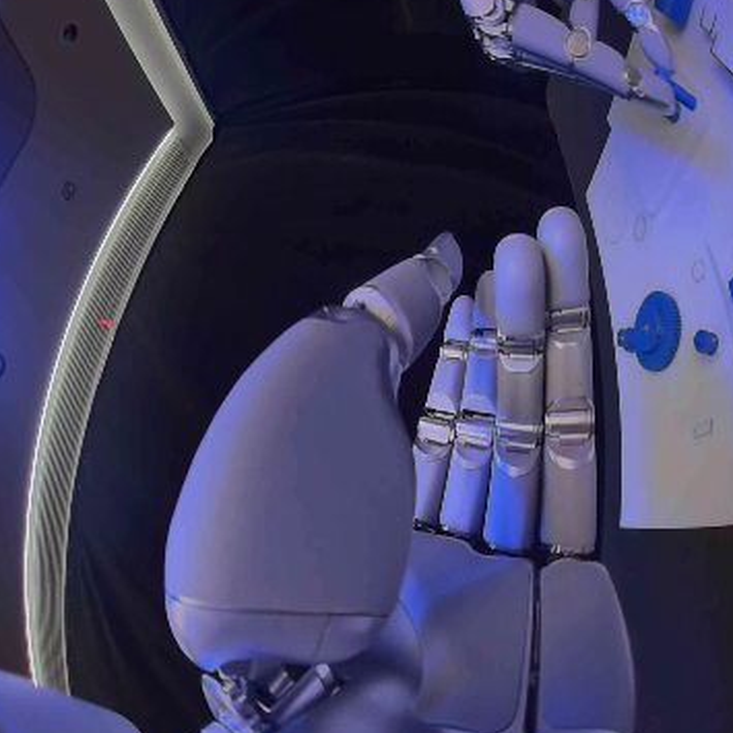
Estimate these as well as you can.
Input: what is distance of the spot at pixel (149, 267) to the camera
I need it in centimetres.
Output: 111.3
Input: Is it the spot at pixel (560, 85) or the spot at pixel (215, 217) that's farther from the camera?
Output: spot at pixel (215, 217)
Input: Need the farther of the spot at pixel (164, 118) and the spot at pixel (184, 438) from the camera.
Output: spot at pixel (164, 118)
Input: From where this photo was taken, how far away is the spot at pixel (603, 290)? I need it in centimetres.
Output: 27.6
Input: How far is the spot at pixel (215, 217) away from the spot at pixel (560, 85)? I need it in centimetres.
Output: 122.6
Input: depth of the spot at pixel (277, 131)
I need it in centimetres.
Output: 107.5
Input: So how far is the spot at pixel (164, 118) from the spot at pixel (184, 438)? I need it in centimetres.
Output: 139.2
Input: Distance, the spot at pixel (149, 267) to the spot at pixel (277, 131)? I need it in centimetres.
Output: 81.0
